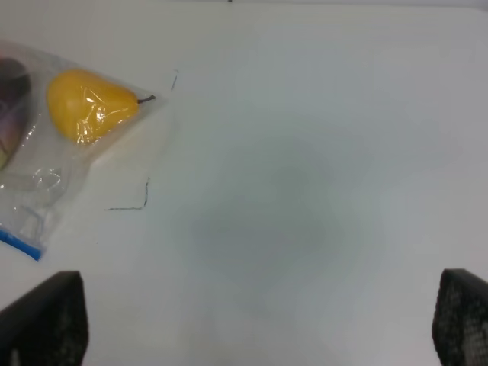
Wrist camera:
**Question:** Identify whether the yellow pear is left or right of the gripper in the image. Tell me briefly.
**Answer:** Confirmed: left.

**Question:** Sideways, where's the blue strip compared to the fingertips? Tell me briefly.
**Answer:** 21.7 centimetres left, roughly.

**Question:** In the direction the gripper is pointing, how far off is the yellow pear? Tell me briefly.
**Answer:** Around 39.4 centimetres to go.

